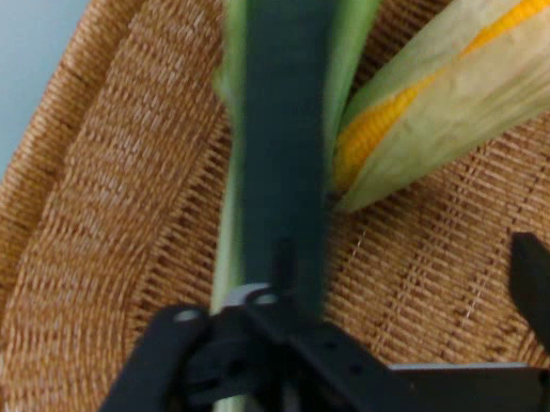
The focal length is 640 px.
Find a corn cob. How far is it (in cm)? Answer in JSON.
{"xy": [469, 74], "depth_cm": 22.2}
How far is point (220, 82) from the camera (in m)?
0.304
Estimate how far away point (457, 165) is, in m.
0.288
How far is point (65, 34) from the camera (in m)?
0.333
